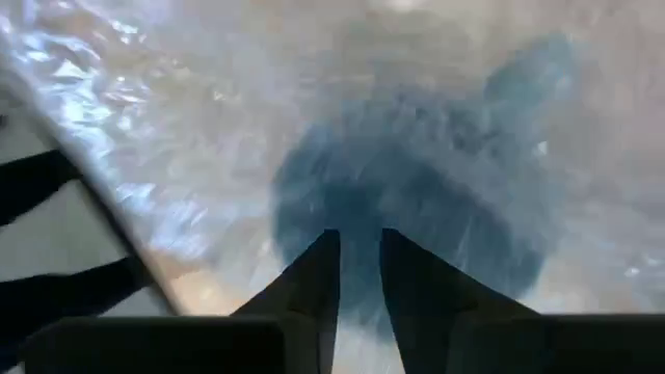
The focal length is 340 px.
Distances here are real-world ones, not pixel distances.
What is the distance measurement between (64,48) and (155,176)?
0.328 feet

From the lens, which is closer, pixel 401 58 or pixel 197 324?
pixel 197 324

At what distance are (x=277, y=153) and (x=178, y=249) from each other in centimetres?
11.0

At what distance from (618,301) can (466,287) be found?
199mm

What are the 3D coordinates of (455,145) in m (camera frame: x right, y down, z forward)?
(0.070, -0.024, 0.190)

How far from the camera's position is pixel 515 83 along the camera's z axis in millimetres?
176

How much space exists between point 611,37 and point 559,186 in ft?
0.251

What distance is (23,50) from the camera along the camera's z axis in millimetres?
225

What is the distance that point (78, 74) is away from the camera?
223mm

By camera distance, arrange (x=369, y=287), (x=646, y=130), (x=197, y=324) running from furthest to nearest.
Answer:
1. (x=369, y=287)
2. (x=646, y=130)
3. (x=197, y=324)

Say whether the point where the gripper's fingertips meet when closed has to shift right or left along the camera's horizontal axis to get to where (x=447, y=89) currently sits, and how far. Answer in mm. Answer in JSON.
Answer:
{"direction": "right", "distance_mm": 52}

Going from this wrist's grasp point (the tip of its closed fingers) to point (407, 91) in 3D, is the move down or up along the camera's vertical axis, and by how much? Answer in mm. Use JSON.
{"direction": "up", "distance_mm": 72}

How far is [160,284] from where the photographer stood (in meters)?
0.259

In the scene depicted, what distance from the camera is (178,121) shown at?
8.59 inches

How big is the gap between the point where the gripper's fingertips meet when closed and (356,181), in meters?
0.101

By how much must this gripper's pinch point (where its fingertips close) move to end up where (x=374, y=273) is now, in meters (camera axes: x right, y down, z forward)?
(0.018, 0.038, 0.114)

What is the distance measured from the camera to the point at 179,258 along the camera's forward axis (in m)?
0.249

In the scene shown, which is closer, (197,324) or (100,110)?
(197,324)

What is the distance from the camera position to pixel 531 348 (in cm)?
3.9

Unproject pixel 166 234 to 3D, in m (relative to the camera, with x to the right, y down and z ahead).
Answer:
(-0.121, 0.033, 0.245)

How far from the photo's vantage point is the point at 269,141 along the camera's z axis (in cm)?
21.1

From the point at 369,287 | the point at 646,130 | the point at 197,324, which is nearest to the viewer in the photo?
the point at 197,324

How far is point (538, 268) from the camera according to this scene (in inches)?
7.92

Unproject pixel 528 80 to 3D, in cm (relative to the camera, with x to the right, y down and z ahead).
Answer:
(10.3, -5.6, 17.4)

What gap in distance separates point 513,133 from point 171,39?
8.16 inches

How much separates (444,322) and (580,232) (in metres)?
0.177
